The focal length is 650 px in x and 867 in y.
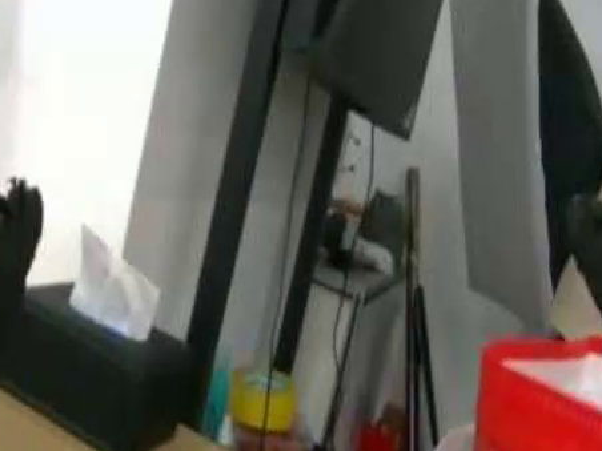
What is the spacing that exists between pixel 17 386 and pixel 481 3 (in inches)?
54.65

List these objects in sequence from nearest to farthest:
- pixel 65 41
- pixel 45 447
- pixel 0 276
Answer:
pixel 0 276 → pixel 45 447 → pixel 65 41

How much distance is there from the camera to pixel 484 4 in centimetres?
169.7

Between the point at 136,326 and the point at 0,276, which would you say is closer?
the point at 0,276

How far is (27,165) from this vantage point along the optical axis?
0.945 meters

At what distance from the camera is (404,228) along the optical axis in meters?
2.594

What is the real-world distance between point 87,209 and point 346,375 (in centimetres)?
117.9

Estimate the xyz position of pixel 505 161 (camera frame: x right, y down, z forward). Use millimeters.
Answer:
(516, -123, 1679)

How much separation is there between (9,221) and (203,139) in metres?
0.921

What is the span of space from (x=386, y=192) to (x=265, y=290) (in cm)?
148.6

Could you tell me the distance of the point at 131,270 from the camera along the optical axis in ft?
2.491

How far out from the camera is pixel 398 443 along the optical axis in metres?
2.822

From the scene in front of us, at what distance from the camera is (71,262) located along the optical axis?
919 mm

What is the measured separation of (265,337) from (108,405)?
731 mm

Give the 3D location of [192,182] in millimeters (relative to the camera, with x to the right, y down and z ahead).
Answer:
(-174, -52, 1021)

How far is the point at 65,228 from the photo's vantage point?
92.3 centimetres

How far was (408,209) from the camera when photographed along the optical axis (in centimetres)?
266.8

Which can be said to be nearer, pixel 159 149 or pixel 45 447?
pixel 45 447

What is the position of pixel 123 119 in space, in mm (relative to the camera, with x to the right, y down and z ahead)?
(-251, -113, 894)

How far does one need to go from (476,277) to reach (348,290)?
39.5 centimetres

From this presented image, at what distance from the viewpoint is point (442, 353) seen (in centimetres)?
281.4

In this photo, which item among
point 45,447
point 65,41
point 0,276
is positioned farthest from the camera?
point 65,41
